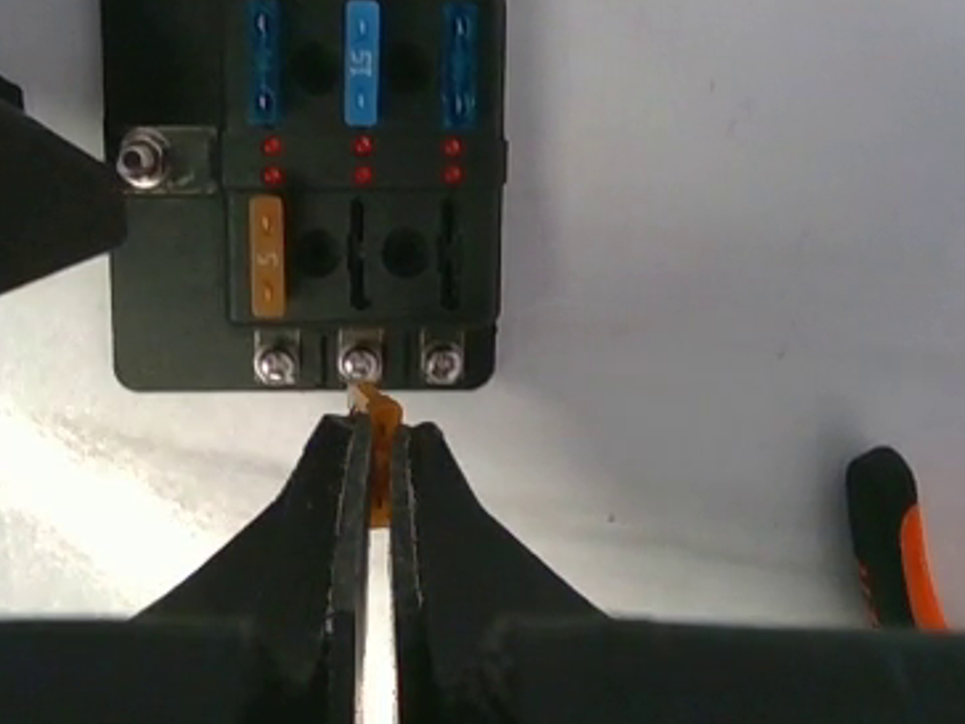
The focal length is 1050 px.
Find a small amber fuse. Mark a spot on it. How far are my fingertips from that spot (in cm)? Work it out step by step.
Where the fingertips would meet: pixel (360, 443), depth ≈ 14.9 cm
Small amber fuse: pixel (266, 205), depth ≈ 16.3 cm
Forward = object depth - fingertip depth = 16.3 - 14.9 = 1.4 cm
Right of the fingertips ≈ -1.5 cm
Down from the fingertips ≈ -3.5 cm
Distance = √(forward² + right² + down²) = √(1.4² + (-1.5)² + (-3.5)²) = 4.1 cm
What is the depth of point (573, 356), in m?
0.199
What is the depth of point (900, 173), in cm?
19.5
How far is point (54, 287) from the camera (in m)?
0.193
